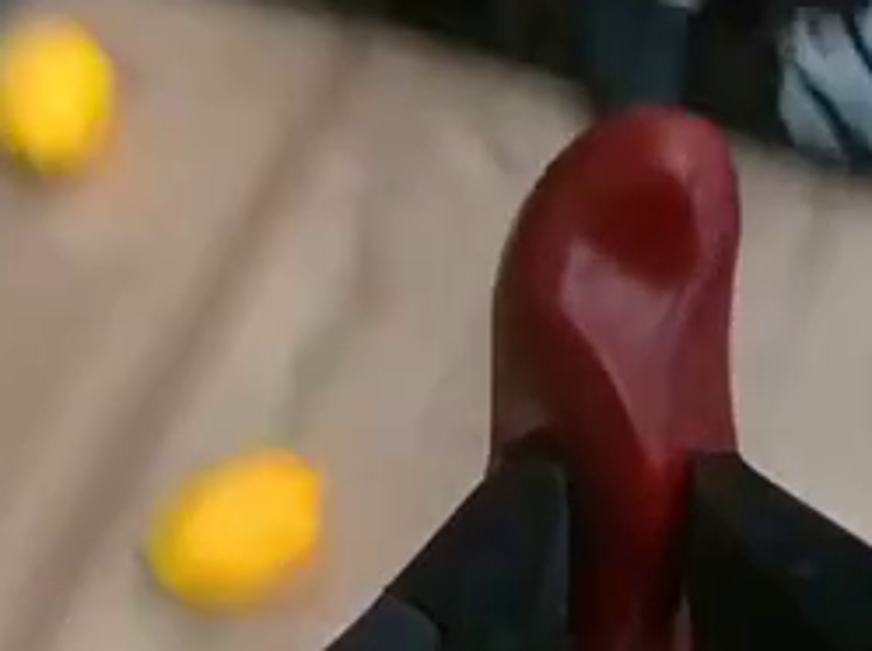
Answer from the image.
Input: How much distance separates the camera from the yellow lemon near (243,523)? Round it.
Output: 40 cm
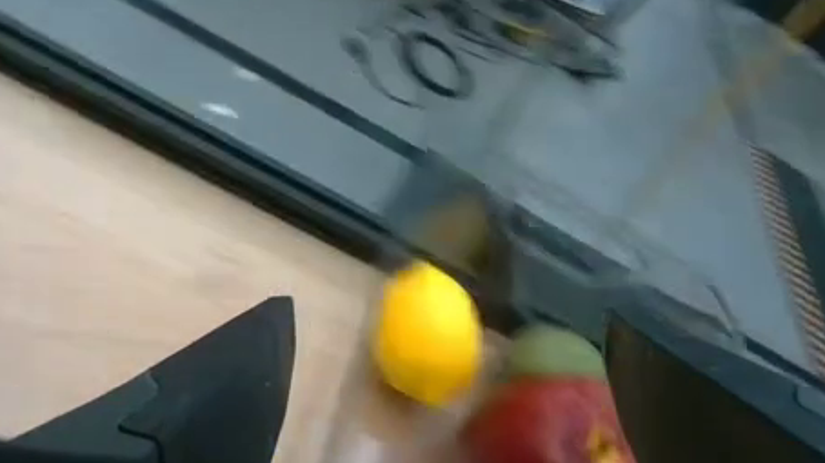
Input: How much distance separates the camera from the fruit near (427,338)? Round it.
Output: 27 cm
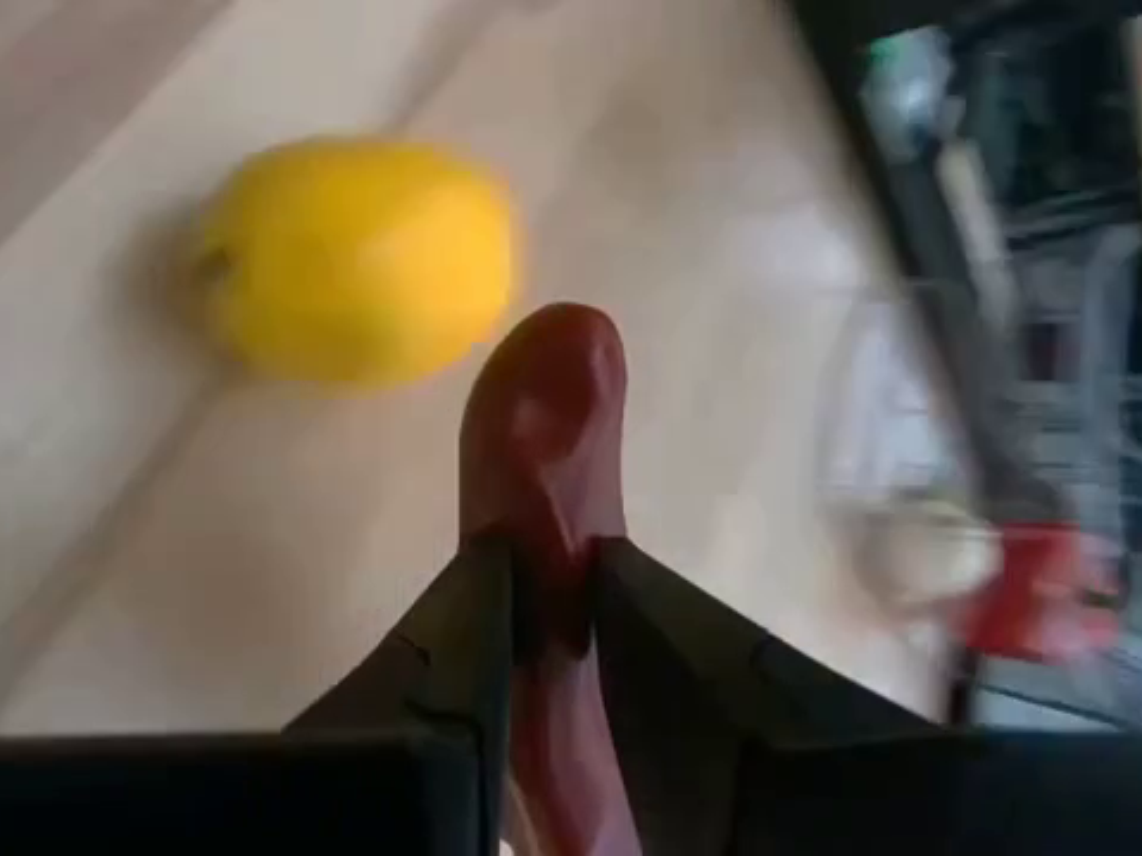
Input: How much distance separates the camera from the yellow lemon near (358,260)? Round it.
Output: 13 cm
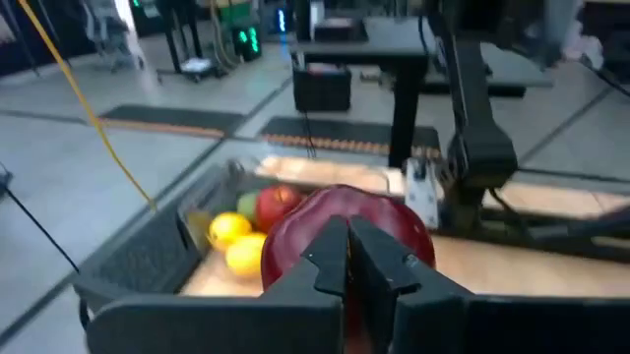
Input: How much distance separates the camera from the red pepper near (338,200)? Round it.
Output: 12 cm
